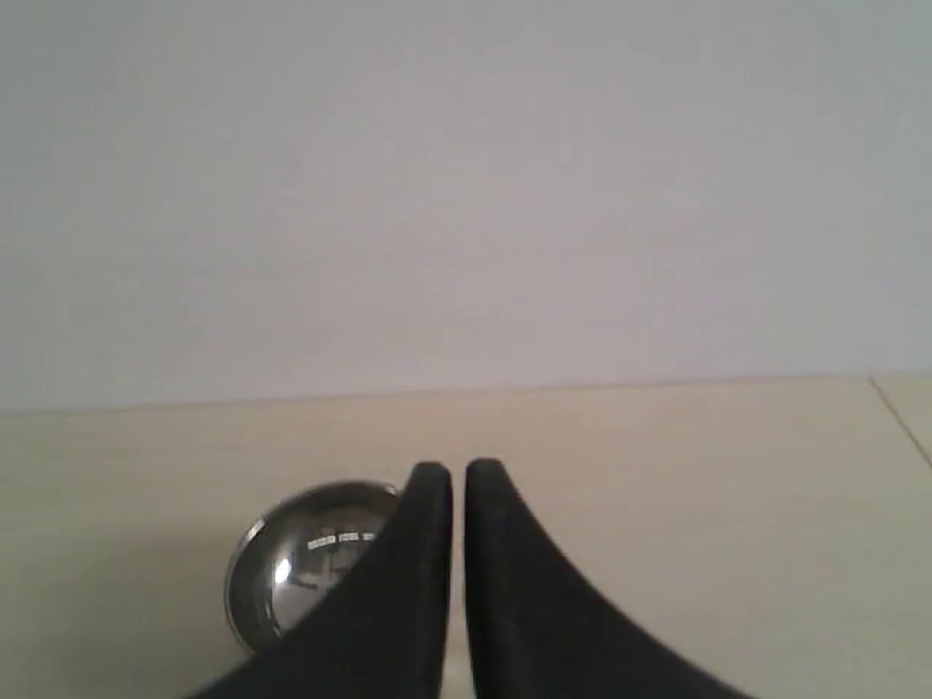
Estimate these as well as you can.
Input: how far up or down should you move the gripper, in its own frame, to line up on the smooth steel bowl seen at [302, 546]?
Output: Down: 24.4 cm.
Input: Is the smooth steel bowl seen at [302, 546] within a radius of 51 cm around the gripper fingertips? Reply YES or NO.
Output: YES.
